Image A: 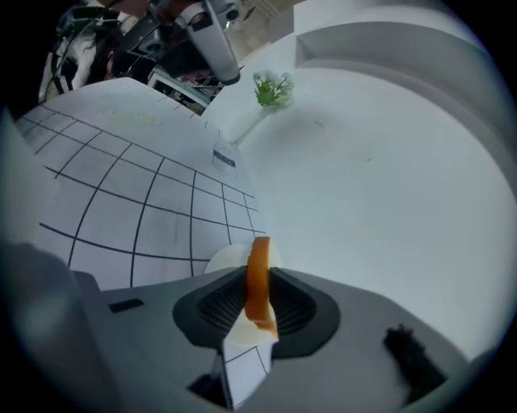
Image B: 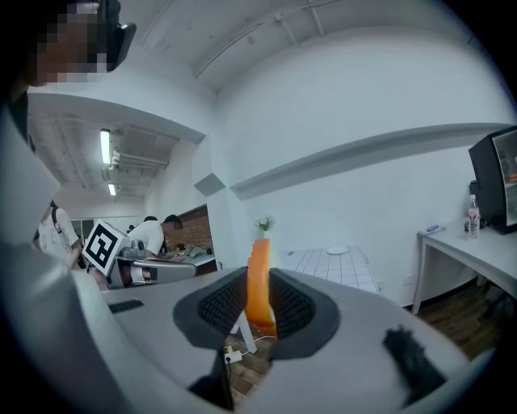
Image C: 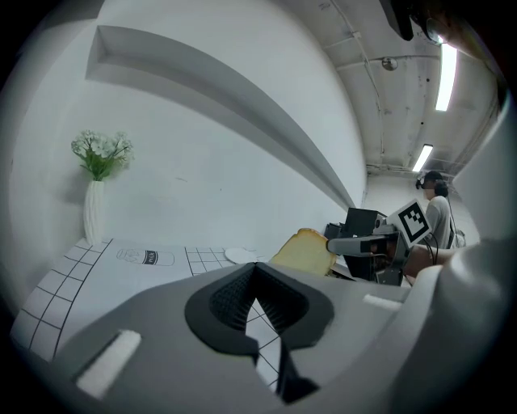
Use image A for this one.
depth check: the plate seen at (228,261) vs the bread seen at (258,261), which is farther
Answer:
plate
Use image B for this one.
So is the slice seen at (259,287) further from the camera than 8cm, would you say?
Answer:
Yes
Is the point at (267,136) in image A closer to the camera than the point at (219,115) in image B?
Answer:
Yes
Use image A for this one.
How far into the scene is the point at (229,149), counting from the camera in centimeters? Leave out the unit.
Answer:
42.5
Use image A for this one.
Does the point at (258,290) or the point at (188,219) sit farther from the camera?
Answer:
point at (188,219)
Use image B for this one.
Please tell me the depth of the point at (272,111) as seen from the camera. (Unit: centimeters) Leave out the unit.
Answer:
88.0
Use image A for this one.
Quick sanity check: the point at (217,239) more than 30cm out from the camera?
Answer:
No
